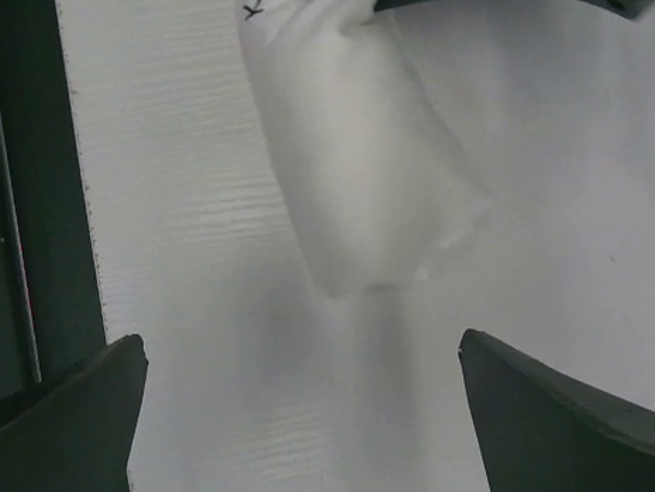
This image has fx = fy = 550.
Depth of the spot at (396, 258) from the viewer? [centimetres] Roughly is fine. ~21 centimetres
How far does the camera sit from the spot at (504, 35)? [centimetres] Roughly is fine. ~28 centimetres
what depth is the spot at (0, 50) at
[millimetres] ~249 millimetres
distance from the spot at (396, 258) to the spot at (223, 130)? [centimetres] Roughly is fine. ~11 centimetres
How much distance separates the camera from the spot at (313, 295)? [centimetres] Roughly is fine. ~26 centimetres
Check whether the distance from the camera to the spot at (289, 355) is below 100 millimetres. no
